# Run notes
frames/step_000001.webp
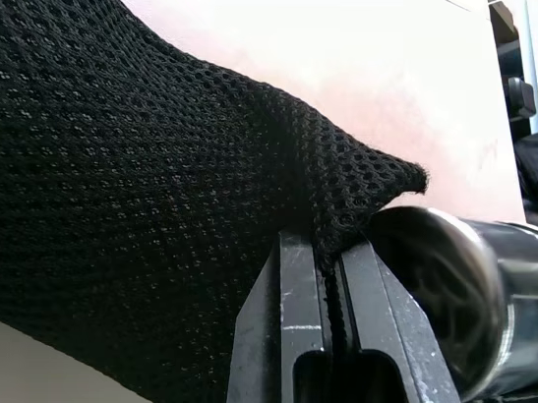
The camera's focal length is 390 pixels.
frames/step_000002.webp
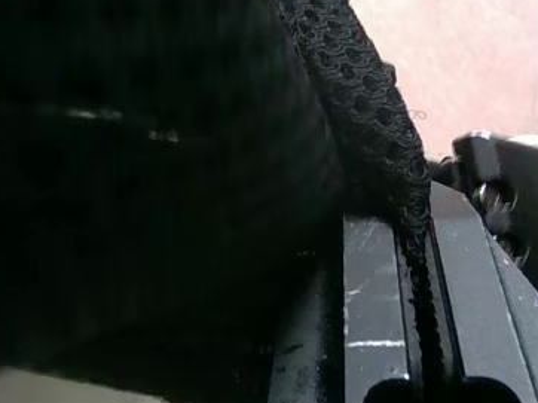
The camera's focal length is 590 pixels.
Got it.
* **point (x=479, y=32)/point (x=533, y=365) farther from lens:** Point (x=479, y=32)
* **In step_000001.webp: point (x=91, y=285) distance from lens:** 0.092 metres
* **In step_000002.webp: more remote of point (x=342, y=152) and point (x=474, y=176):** Point (x=474, y=176)
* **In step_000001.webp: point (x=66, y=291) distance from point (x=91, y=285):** 0.006 metres
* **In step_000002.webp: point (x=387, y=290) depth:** 0.067 metres
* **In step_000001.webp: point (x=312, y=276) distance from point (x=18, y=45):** 0.080 metres
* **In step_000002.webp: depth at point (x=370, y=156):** 0.077 metres
